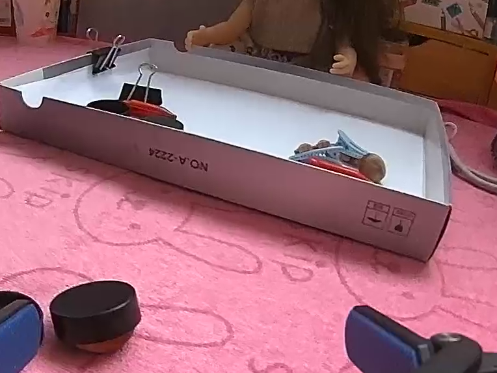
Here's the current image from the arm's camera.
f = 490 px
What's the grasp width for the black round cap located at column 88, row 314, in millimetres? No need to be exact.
31

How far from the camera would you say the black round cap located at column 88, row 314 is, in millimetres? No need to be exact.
160

